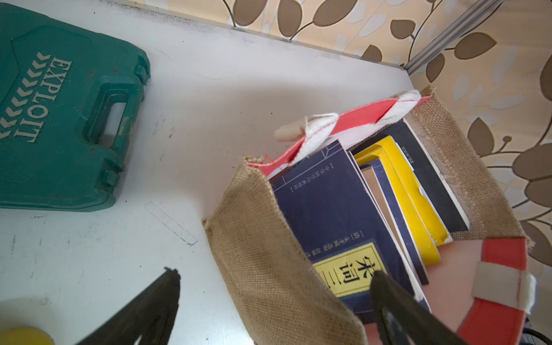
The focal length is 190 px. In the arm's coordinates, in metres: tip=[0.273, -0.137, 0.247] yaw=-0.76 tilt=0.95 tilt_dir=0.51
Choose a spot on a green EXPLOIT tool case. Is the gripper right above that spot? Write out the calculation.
Green EXPLOIT tool case: at (70, 71)
Where the gripper would land: (216, 268)
Gap right in the image ≈ -0.226 m
Gap up in the image ≈ 0.228 m
Image right, in the arm's axes = (cos(yaw), sin(yaw)) = (cos(-0.76), sin(-0.76)) = (0.725, -0.689)
Image up, in the arm's axes = (-sin(yaw), cos(yaw)) = (0.689, 0.725)
Move = gap right × image right + gap up × image up = -0.226 × (0.725, -0.689) + 0.228 × (0.689, 0.725) = (-0.007, 0.321) m
Target = tip + move = (0.273, -0.137) + (-0.007, 0.321) = (0.266, 0.184) m
Length of the move = √((-0.007)² + 0.321²) = 0.321 m
Lined up (within 0.02 m)? 0.321 ≥ 0.02, so no
